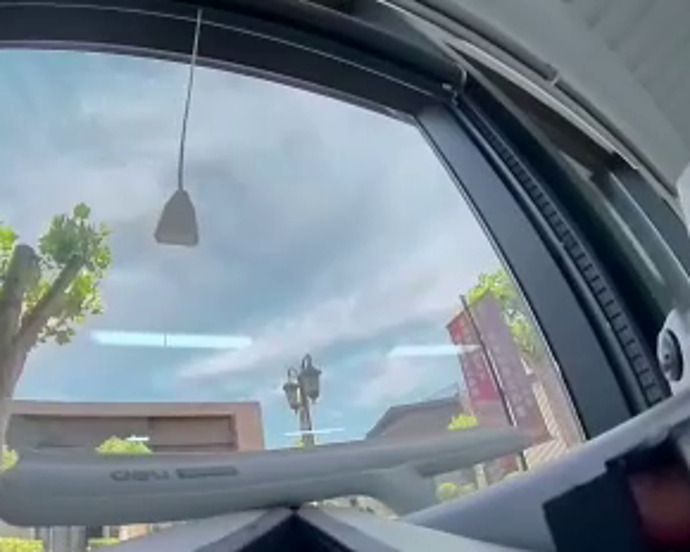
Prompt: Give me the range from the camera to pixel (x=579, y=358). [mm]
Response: 346 mm

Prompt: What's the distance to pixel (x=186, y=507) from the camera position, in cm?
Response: 8.7 cm

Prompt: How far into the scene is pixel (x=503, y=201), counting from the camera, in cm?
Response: 46.2 cm

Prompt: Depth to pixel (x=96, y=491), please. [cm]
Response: 7.7 cm

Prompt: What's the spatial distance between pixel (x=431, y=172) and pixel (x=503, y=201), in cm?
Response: 13.1 cm

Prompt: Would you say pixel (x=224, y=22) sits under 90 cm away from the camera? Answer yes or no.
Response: yes

